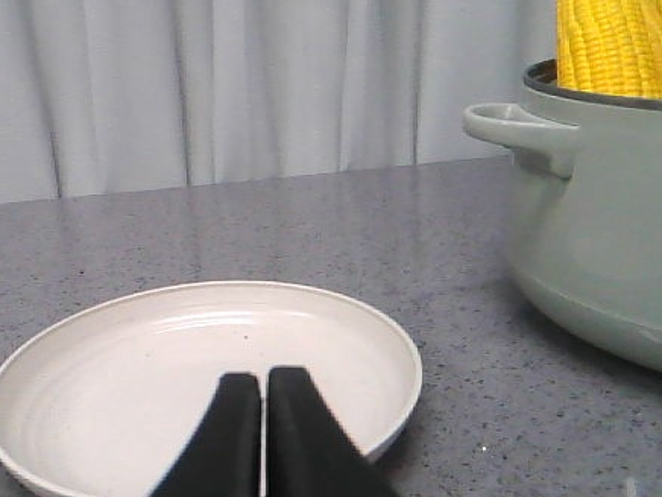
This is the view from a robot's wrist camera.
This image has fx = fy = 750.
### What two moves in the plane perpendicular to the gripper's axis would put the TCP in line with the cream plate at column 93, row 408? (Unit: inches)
Go 3.0 in to the left and 5.4 in down.

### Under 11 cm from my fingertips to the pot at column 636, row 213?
no

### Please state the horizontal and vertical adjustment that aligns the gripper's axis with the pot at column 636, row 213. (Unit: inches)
In the tool frame, pointing the fingers straight at the pot at column 636, row 213 calls for a shift of 6.5 in to the right and 1.6 in down.

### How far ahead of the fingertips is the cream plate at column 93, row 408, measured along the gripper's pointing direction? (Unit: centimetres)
Looks like 20.2 cm.

